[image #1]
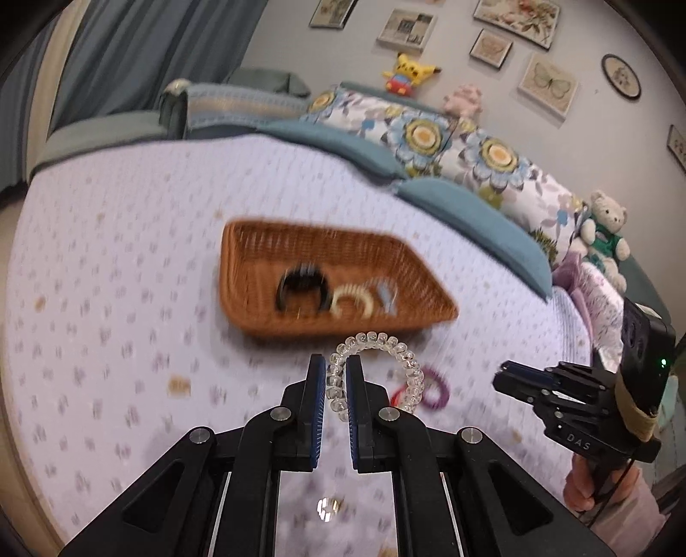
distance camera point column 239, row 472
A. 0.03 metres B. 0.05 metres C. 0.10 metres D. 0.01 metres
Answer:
B
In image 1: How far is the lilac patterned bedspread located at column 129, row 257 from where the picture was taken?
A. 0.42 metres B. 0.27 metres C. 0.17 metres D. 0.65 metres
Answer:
B
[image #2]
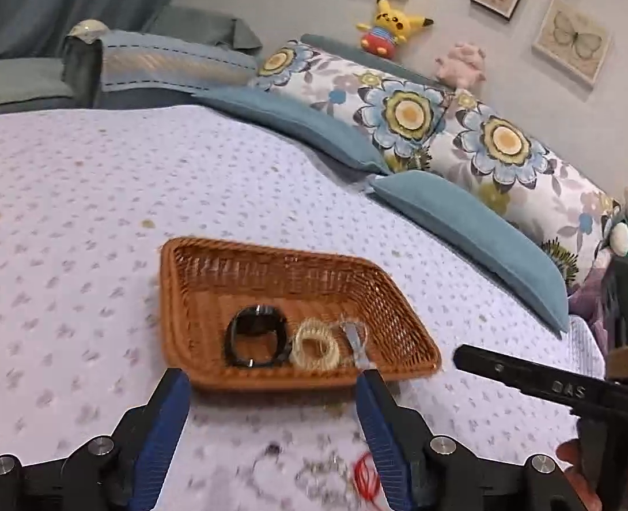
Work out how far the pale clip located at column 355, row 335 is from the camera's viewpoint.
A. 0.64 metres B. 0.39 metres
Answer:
B
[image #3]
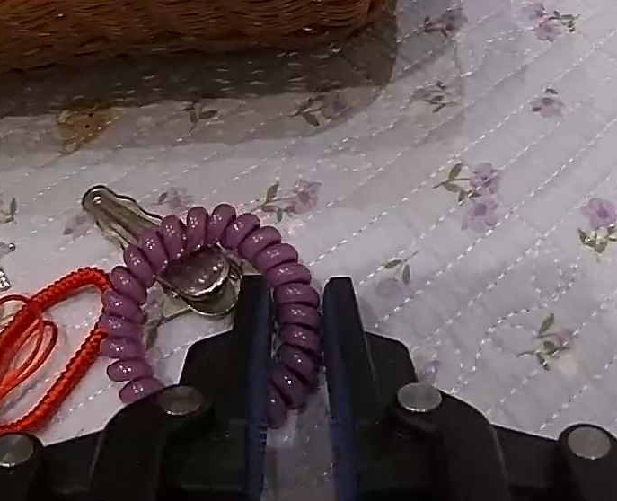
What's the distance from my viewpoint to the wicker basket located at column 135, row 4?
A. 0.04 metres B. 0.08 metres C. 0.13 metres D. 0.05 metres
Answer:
C
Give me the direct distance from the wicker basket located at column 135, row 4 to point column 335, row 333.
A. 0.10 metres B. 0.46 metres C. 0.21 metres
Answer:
A
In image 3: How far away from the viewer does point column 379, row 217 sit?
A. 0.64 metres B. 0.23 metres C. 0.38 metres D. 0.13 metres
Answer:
D
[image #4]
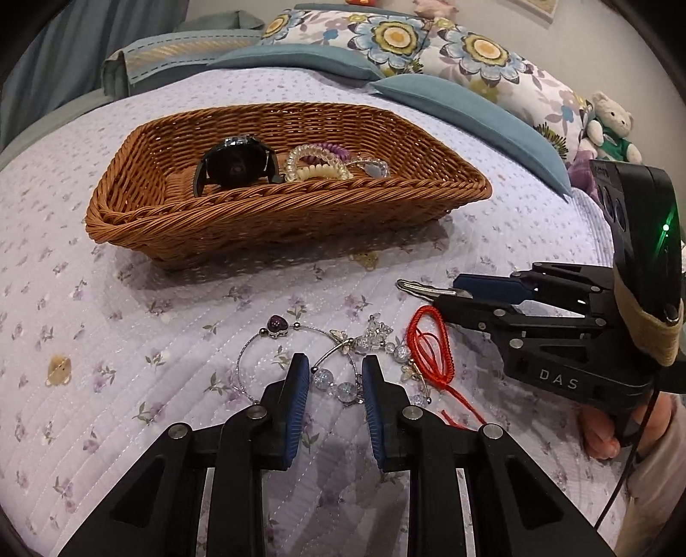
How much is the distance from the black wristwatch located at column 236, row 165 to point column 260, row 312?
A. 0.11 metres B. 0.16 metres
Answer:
A
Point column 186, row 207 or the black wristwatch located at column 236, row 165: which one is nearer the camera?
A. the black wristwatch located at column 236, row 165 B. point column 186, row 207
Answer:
B
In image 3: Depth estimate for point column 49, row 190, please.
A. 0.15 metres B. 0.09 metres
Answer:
A
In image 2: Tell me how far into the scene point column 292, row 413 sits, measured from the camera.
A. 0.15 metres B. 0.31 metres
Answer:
B
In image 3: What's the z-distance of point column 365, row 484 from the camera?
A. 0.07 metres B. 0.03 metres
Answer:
A
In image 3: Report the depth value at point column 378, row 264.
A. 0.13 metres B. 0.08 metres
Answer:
A
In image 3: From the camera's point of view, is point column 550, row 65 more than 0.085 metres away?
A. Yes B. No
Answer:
A
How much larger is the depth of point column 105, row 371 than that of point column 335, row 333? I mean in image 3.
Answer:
0.02 metres.
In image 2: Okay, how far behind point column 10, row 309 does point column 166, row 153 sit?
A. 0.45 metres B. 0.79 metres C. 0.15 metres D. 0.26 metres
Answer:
A
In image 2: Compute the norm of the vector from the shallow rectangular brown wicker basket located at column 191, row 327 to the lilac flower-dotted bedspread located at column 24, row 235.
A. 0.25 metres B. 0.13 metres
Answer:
A
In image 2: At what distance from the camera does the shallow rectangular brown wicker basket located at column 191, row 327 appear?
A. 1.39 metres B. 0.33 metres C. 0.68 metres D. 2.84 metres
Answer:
B
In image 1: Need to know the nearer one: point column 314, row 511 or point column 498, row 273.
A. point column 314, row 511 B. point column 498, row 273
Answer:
A
